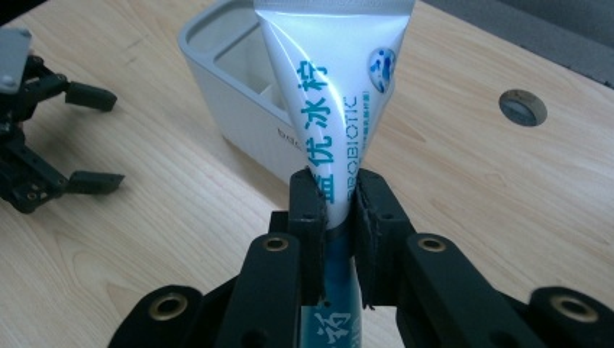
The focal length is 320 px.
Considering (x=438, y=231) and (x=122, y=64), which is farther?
(x=122, y=64)

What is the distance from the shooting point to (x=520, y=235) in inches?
10.74

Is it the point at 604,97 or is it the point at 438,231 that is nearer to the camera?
the point at 438,231

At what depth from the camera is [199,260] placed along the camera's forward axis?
0.863ft

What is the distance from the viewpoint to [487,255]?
10.44 inches

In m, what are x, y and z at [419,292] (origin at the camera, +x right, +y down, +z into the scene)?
(0.023, 0.024, 0.064)

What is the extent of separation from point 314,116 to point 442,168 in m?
0.25

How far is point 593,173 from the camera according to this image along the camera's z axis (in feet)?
0.98

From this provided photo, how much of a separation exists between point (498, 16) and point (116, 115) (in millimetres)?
1452

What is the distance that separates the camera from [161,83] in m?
0.34

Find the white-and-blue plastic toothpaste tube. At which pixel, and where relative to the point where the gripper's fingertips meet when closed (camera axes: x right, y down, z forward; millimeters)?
[329,115], offset (-3, -24, -30)

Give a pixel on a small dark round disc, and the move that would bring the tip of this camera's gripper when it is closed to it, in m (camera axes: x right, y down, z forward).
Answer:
(523, 106), offset (0.225, -0.082, 0.222)

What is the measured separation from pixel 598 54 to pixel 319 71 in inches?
62.32

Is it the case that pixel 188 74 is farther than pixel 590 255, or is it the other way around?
pixel 188 74

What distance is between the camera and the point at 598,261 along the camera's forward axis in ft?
0.86

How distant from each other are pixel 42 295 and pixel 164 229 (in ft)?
0.34

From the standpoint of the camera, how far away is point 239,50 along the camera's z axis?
0.23 meters

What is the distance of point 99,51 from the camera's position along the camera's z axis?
1.191 ft

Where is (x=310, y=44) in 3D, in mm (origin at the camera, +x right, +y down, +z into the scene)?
(1, -32, 78)
